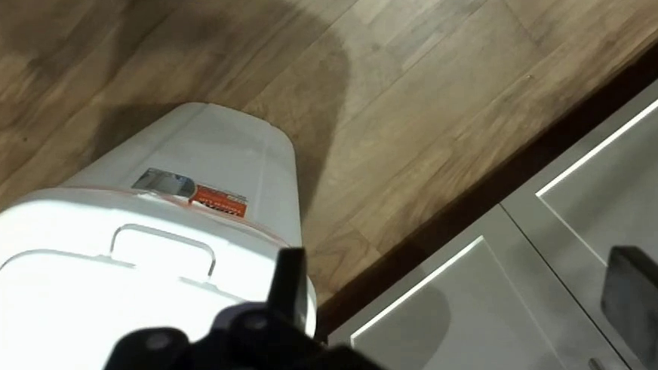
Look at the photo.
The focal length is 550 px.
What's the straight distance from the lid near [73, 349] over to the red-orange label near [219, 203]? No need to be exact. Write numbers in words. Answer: nineteen centimetres
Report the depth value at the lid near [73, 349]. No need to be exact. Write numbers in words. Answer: fifty-two centimetres
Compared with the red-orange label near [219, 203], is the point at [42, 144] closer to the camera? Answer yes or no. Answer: no
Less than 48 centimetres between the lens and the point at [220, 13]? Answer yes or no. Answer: no
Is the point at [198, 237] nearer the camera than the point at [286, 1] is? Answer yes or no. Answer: yes
